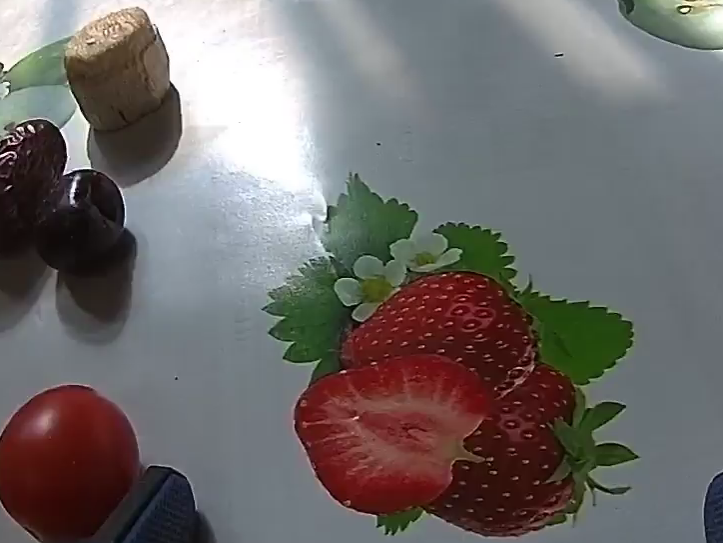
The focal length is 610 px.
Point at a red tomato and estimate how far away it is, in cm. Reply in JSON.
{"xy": [67, 463], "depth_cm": 9.1}
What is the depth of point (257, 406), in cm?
12.3
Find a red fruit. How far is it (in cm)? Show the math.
Location: (383, 432)
Edge pixels: (308, 457), (489, 411)
Span in the image = sqrt((489 - 308)**2 + (457 - 411)**2) = 187 px
Actual span ~ 3.8 cm
Depth = focal length * actual span / span in the image = 610 * 3.8 / 187 = 12.4 cm
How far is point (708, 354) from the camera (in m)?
0.130
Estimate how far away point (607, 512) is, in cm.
11.1
